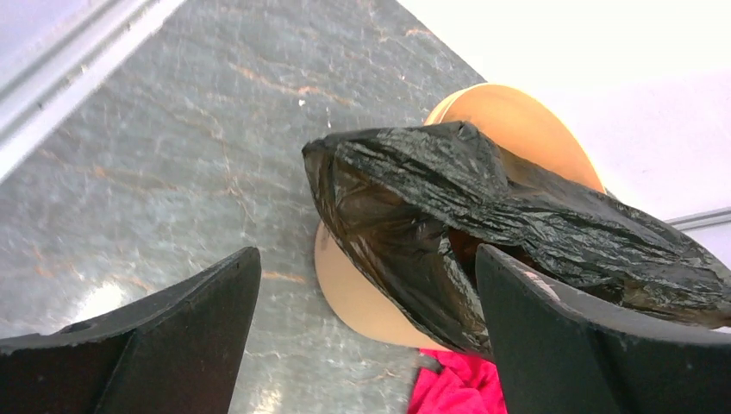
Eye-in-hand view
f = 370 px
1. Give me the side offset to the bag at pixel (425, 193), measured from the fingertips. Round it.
Right 3 centimeters
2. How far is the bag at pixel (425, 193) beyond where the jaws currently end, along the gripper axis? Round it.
6 centimeters
